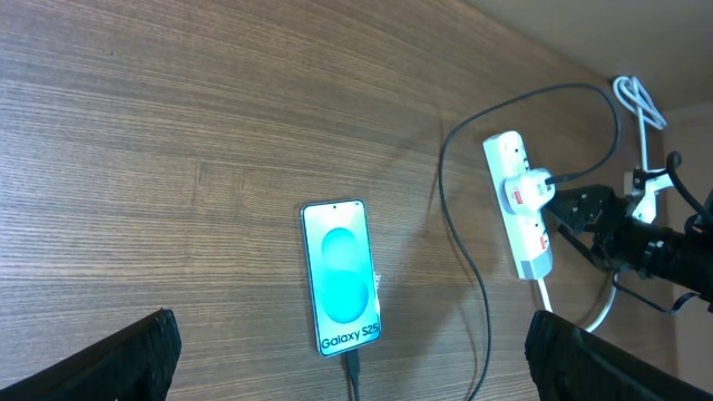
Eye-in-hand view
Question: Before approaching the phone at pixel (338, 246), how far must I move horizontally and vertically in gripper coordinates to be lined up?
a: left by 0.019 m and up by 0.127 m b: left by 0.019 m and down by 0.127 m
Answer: b

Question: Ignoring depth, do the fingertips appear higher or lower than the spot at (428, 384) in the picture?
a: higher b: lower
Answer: a

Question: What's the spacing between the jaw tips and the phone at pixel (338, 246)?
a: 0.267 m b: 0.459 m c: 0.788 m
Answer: a

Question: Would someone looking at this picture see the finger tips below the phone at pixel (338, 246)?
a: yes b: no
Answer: a

